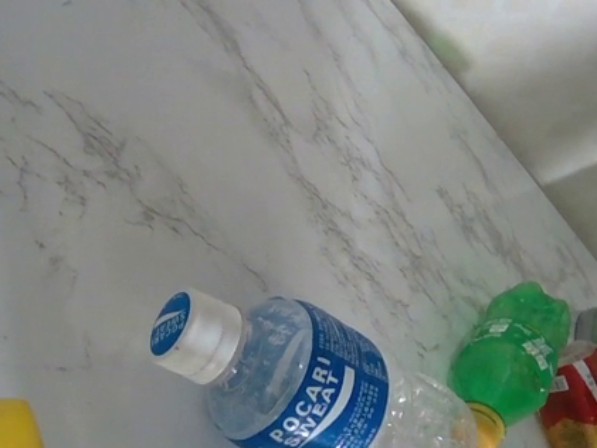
Operator: Dragging the green bottle at column 504, row 370 to the right in the image: away from the centre or toward the centre?
Robot: away from the centre
Operator: Which image direction, right or left, takes a centred tool toward the green bottle at column 504, row 370?
Robot: right
Operator: In a depth image where larger numbers mean farther from the camera, which would have the larger value, the blue-labelled bottle at column 305, row 394 or the green bottle at column 504, row 370?
Robot: the green bottle
Operator: If the camera pans right, will the yellow cap at column 491, row 427 drift toward the middle of the frame?
Robot: yes
Operator: If you moved straight from the lens to each object at the same pace, which trip, to the green bottle at column 504, row 370 or the blue-labelled bottle at column 305, row 394, would be quicker?
Robot: the blue-labelled bottle
